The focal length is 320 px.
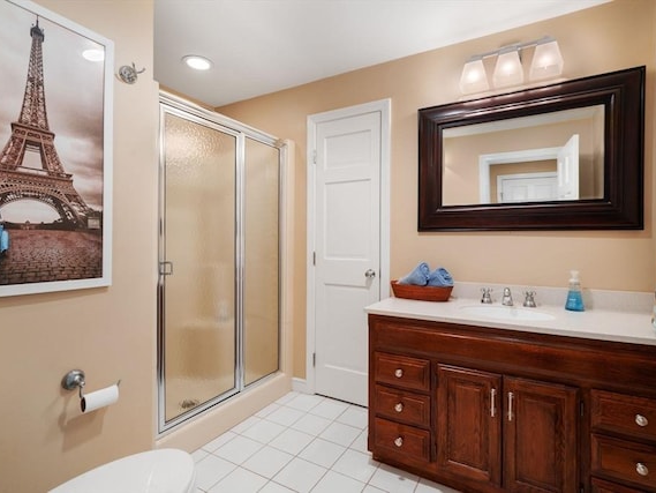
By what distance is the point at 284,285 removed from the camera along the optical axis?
2.64 metres

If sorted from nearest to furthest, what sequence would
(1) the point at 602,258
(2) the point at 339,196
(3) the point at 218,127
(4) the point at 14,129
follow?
(4) the point at 14,129, (1) the point at 602,258, (3) the point at 218,127, (2) the point at 339,196

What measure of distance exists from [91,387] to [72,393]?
7cm

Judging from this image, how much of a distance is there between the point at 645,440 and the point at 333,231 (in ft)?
6.35

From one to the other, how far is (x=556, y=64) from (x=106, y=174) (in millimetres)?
2315

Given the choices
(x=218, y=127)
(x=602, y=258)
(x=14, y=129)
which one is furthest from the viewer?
(x=218, y=127)

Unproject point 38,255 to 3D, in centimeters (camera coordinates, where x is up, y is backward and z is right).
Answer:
(-3, -121, -106)

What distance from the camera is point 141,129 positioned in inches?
60.5

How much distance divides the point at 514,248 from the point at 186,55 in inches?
97.6

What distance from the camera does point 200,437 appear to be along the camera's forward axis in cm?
191

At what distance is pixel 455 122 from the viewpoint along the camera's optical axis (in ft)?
6.67

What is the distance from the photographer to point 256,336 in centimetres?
243

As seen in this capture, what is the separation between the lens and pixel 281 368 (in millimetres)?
2627

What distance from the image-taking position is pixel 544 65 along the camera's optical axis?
1.75 metres

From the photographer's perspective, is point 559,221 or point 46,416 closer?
point 46,416

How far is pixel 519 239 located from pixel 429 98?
1.08 m

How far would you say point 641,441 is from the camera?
3.95ft

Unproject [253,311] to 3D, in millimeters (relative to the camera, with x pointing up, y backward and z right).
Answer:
(-477, -2402, -552)

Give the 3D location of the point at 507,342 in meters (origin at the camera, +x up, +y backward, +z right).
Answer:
(-0.43, -1.44, 0.81)

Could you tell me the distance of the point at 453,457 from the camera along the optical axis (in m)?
1.54

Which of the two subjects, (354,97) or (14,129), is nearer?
(14,129)

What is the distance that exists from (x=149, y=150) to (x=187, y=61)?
1116 millimetres

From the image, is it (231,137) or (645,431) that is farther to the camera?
(231,137)
